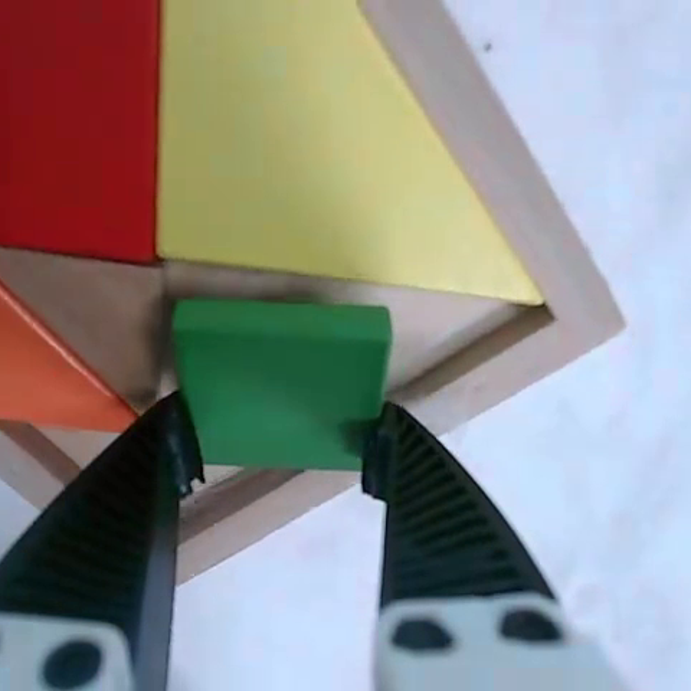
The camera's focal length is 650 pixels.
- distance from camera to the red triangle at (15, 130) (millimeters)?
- 110 mm.
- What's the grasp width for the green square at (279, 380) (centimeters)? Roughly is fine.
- 4 cm.
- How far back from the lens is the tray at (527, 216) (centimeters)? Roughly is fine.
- 12 cm.
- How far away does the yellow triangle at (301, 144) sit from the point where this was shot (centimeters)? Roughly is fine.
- 11 cm.
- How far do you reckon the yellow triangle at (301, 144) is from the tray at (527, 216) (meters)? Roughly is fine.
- 0.04 m.
